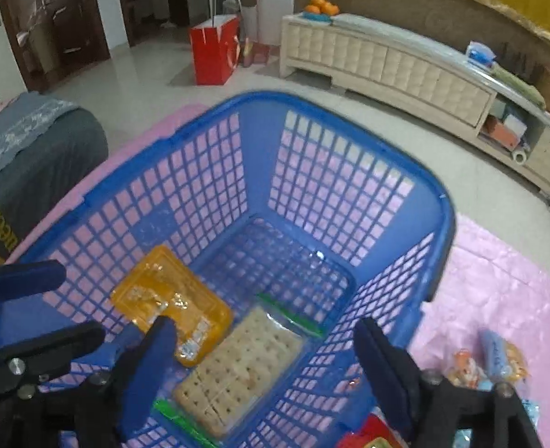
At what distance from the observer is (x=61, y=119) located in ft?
1.620

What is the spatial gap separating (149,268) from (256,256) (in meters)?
0.105

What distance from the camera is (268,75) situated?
1495 mm

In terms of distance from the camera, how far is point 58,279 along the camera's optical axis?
0.398 feet

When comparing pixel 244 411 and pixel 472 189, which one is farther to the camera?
pixel 472 189

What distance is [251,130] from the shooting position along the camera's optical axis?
227mm

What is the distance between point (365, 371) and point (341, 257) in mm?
171

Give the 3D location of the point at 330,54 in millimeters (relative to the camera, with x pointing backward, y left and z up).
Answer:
(-1251, -288, 874)

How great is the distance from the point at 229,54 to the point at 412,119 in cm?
104.4

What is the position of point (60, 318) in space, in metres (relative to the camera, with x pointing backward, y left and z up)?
(-0.152, 0.155, -0.065)

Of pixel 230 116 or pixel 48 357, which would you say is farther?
pixel 230 116

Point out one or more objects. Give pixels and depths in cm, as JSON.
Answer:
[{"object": "basket", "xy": [443, 217], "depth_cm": 15.0}]

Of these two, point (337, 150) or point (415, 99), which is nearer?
point (337, 150)

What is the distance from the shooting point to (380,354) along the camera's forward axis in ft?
0.273

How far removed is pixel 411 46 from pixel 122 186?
1.358 m

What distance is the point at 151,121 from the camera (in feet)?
3.947

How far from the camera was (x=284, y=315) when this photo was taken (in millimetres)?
230

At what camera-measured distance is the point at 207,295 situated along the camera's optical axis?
0.222 meters
